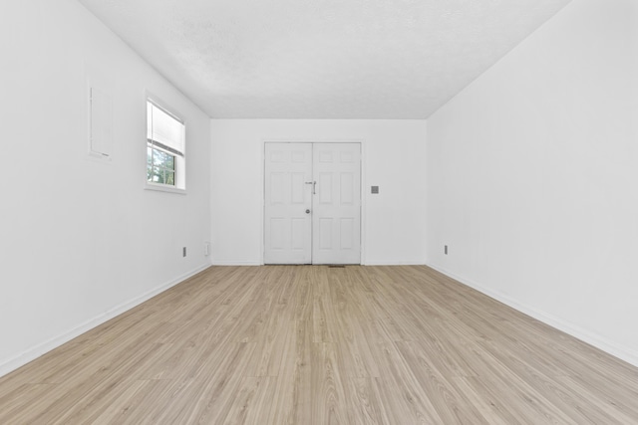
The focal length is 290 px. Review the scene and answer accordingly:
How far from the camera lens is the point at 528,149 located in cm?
264

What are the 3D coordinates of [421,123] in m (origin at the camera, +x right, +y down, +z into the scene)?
(1.80, -1.56, 5.14)

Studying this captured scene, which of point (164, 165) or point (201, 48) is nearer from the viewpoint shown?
point (201, 48)

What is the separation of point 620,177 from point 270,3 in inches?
106

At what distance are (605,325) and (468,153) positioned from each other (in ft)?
7.70

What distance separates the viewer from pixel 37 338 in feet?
5.96

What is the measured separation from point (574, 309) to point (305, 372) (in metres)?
2.05

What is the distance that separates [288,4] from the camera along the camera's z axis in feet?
7.35

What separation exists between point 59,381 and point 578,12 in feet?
13.4

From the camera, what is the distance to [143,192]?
3025mm

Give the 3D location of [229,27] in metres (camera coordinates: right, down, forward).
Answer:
(-0.77, -1.61, 2.54)

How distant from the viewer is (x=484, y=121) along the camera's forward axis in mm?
3340

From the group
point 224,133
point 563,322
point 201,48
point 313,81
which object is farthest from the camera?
point 224,133

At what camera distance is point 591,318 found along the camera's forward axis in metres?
2.03

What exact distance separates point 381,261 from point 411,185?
143cm

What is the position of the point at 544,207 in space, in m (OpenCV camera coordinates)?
(1.90, -0.04, 2.46)

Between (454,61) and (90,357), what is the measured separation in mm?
4010

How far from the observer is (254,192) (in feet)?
16.8

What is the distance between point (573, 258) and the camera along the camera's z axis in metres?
2.19

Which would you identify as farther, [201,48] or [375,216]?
[375,216]

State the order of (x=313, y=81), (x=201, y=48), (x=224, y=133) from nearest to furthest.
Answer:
(x=201, y=48), (x=313, y=81), (x=224, y=133)

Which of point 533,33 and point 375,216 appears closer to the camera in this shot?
point 533,33

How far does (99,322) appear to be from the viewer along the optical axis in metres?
2.33
